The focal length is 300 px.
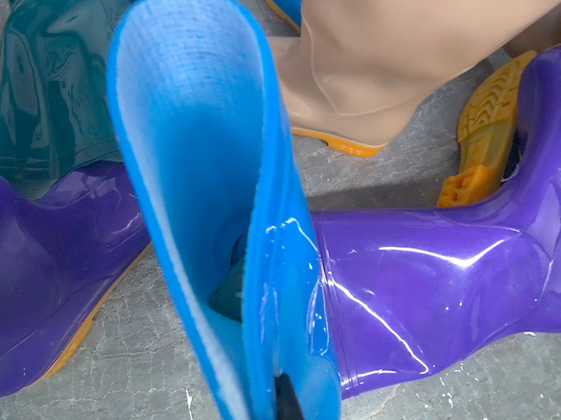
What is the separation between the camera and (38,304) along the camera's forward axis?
0.665ft

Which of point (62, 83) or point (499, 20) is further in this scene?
point (62, 83)

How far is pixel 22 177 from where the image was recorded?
0.268 metres

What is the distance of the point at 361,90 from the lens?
28.0 cm

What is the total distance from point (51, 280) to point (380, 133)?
1.051 feet

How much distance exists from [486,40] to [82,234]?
1.046 feet

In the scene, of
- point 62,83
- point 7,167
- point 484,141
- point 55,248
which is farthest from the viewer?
point 484,141

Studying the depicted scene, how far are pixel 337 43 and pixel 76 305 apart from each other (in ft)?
0.929

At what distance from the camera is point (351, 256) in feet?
0.954

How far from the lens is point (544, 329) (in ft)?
0.948

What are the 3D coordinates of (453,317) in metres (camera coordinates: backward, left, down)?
(-0.281, -0.156, 0.092)

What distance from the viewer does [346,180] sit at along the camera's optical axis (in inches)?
14.38

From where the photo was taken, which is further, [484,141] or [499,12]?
[484,141]

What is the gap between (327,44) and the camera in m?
0.242

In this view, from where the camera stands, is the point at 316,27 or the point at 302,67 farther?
the point at 302,67

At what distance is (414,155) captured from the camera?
38.9 centimetres

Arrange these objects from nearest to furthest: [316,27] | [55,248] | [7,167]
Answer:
[55,248] → [316,27] → [7,167]

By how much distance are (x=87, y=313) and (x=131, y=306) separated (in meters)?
0.041

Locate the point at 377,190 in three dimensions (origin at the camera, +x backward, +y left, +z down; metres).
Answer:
(-0.368, -0.115, -0.022)

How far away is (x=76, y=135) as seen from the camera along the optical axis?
286mm

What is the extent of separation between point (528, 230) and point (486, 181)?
0.067 meters

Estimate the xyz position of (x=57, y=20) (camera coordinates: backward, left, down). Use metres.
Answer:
(-0.302, 0.227, -0.181)

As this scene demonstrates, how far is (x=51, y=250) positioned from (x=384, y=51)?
0.273m
